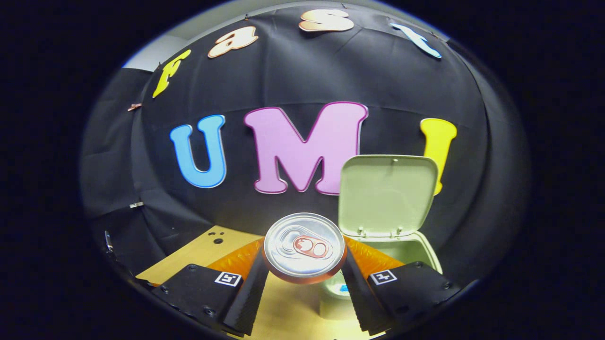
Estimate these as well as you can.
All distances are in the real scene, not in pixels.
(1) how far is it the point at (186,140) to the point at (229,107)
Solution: about 23.2 centimeters
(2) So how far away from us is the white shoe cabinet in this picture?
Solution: I can't see the white shoe cabinet here.
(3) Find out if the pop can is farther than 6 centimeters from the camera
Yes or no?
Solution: yes
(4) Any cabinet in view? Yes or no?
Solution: no
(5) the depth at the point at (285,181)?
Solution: about 46.5 centimeters
